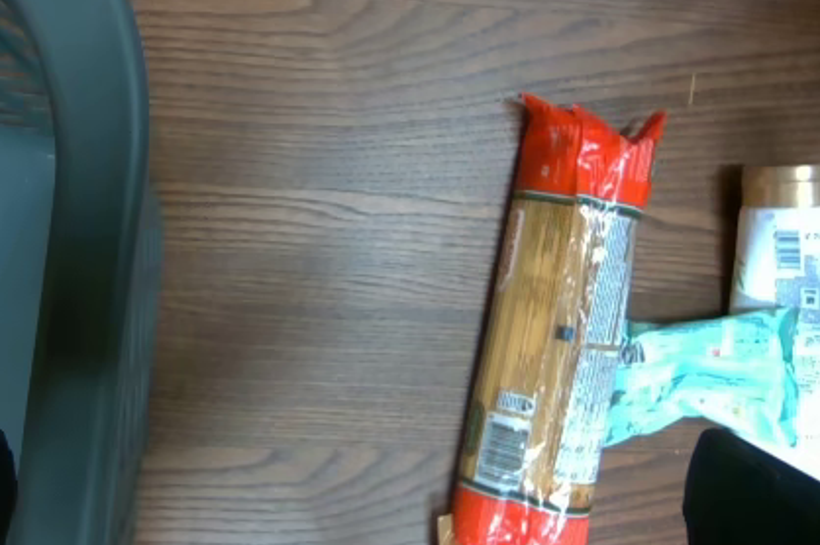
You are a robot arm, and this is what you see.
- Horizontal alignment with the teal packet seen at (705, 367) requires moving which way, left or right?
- Right.
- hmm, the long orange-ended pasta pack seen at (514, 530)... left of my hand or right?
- Right.
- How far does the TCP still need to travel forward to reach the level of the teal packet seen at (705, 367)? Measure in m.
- Approximately 0.244 metres.
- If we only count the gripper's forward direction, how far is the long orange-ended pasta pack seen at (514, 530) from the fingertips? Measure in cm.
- Approximately 19.1 centimetres.
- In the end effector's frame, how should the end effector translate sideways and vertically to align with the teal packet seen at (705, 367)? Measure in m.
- Right 0.224 metres and down 0.169 metres.
